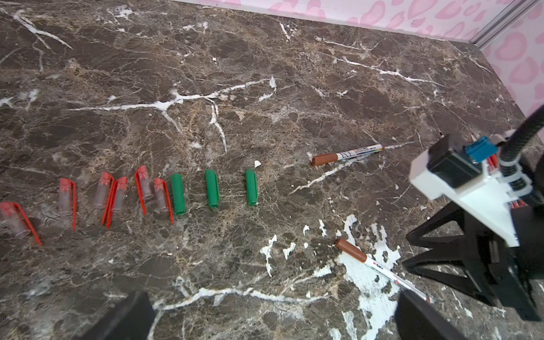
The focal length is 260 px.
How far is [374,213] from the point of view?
1.247 ft

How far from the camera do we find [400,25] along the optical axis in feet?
2.08

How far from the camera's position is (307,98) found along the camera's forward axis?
427mm

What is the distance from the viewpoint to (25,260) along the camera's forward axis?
0.23 meters

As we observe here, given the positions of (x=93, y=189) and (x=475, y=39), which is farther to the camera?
(x=475, y=39)

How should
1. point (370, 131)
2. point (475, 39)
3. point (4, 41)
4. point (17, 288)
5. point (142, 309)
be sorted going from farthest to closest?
point (475, 39) → point (370, 131) → point (4, 41) → point (17, 288) → point (142, 309)

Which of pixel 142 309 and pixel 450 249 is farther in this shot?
pixel 450 249

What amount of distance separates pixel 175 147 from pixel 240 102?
0.12 m

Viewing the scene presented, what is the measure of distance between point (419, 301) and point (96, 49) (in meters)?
0.42

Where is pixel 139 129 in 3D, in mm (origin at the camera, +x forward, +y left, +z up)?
(314, 163, 47)

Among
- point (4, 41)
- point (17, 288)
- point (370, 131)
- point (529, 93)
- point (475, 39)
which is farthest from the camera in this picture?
point (475, 39)

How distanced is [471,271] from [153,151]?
13.57 inches

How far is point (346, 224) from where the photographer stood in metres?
0.36

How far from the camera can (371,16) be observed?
59.1cm

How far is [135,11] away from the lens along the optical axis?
0.38 meters

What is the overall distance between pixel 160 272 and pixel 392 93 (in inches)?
19.25

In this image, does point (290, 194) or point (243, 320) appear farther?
point (290, 194)

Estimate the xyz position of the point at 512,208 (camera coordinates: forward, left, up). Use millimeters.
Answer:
(235, -216, -32)

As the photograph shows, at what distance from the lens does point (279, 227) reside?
32.4 centimetres

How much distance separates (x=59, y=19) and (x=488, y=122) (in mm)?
817

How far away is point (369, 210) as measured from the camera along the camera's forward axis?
37.9 centimetres

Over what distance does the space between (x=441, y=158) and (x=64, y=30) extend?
0.46 meters

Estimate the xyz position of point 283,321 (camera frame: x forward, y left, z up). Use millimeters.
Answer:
(286, -12, -152)
